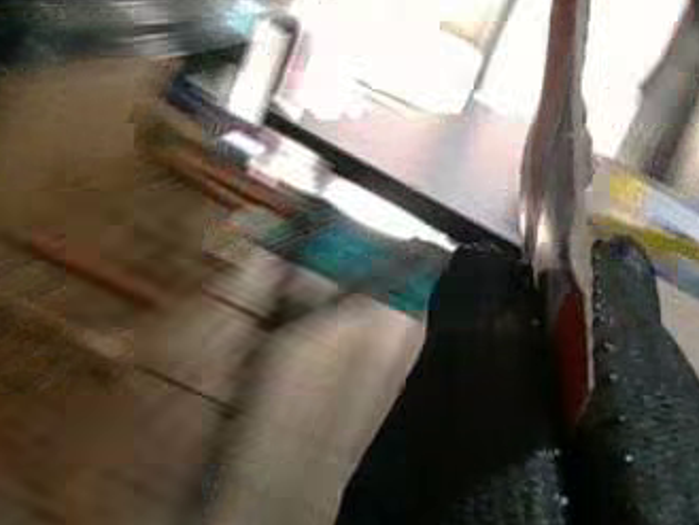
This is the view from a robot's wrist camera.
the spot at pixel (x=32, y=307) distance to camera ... 85.5 centimeters
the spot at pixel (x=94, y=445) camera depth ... 95.6 centimeters
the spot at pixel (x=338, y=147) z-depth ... 79.0 centimeters
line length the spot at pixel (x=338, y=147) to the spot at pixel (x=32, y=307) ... 32.5 centimeters
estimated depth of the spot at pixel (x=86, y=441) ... 94.6 centimeters
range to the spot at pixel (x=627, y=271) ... 8.6 centimeters
